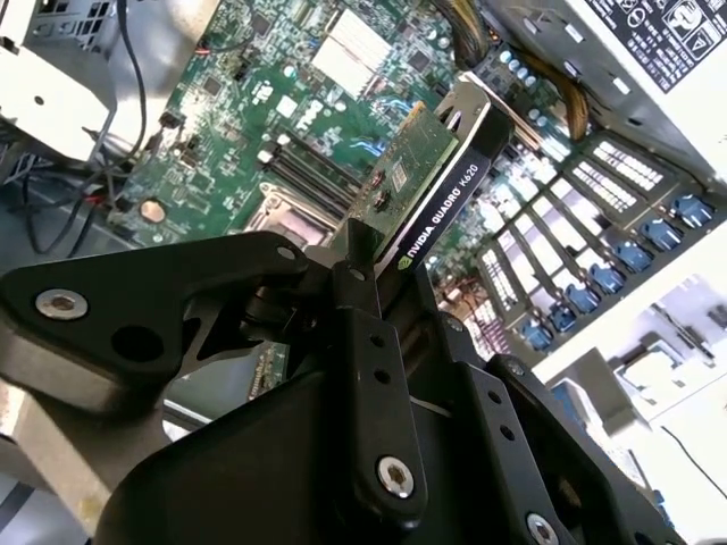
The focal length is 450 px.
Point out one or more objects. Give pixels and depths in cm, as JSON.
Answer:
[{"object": "gpu", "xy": [437, 169], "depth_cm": 12.6}]

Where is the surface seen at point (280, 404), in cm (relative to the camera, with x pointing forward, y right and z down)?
(7.4, -1.4, 2.2)

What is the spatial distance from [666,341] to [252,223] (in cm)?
45.9

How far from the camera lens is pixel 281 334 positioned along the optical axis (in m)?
0.109

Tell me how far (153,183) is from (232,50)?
0.130 m

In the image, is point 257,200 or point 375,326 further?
point 257,200

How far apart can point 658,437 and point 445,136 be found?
65.1 cm

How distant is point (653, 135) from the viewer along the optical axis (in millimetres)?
263

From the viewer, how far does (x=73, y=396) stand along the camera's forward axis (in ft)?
0.205

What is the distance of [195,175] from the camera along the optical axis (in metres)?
0.376

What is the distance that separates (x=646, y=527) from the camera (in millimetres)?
77

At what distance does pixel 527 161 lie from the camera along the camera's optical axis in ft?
1.215

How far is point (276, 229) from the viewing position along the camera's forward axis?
15.73 inches

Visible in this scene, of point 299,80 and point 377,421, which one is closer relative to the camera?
point 377,421

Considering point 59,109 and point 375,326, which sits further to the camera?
point 59,109

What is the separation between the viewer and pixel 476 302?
16.07 inches

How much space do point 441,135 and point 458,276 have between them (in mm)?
306

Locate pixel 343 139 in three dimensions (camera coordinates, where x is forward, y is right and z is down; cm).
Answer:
(36.1, -1.5, -10.7)
